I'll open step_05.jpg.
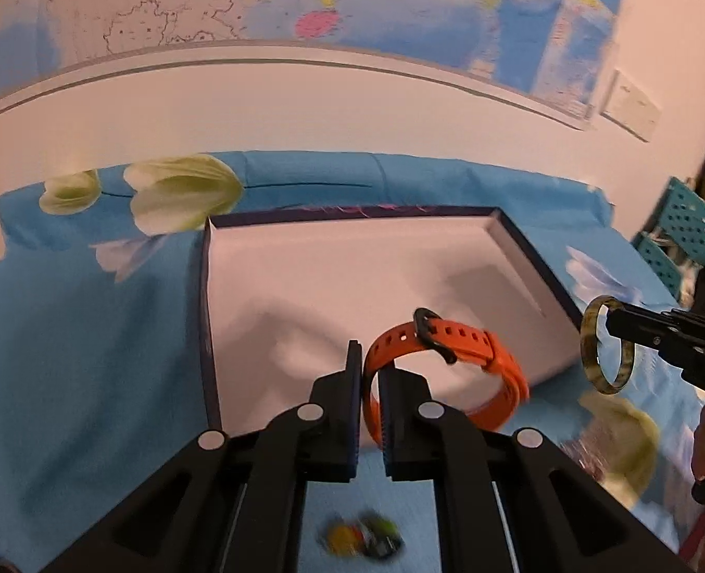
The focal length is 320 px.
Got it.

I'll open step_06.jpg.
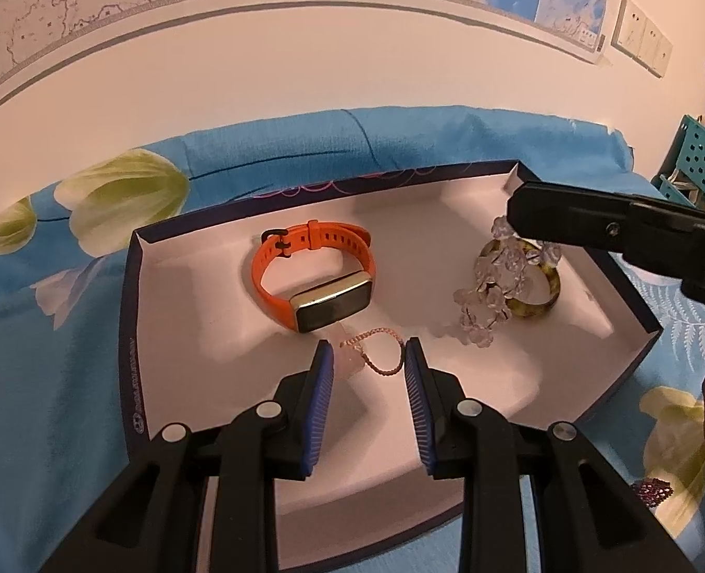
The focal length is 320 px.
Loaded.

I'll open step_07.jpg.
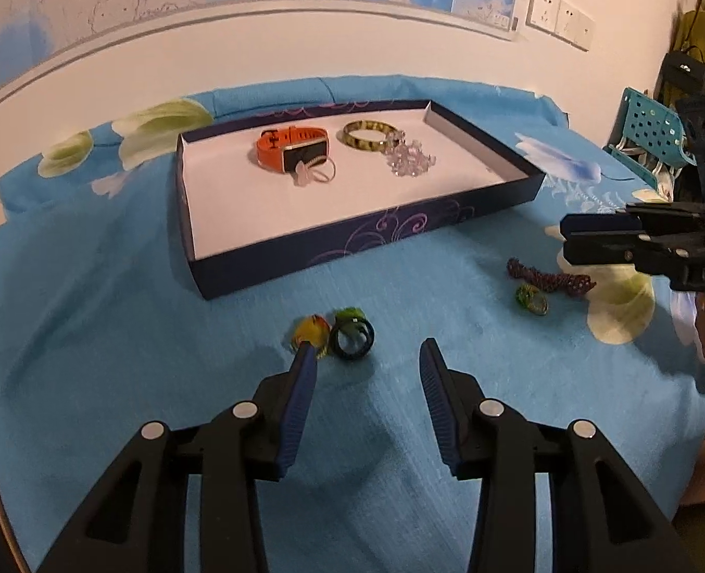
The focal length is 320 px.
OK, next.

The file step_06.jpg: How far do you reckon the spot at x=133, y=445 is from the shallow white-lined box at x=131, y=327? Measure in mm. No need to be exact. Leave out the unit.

62

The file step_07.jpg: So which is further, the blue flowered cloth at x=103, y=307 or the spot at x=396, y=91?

spot at x=396, y=91

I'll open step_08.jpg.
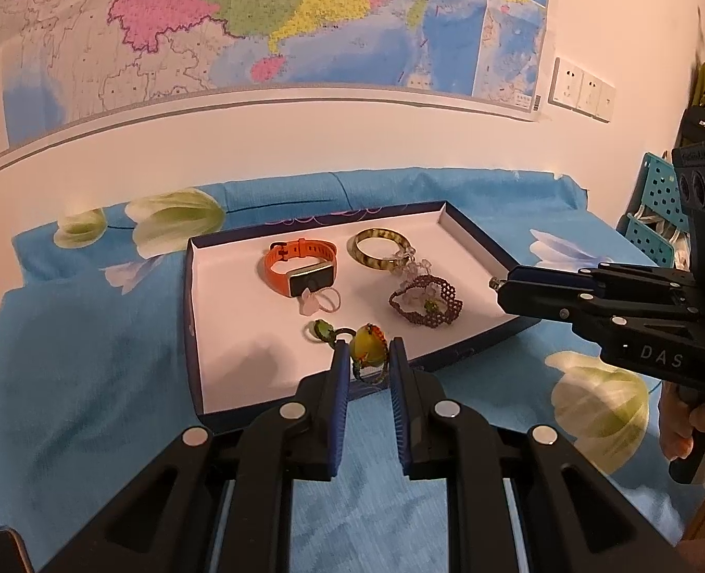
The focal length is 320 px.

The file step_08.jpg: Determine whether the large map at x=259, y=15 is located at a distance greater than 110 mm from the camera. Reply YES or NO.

YES

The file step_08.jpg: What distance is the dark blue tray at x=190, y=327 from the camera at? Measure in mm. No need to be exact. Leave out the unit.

207

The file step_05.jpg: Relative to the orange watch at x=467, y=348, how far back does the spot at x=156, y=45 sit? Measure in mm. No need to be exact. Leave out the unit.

71

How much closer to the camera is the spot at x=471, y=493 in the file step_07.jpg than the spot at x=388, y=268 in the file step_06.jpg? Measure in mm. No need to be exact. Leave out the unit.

79

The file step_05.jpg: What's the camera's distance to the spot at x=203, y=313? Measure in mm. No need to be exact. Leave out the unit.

183

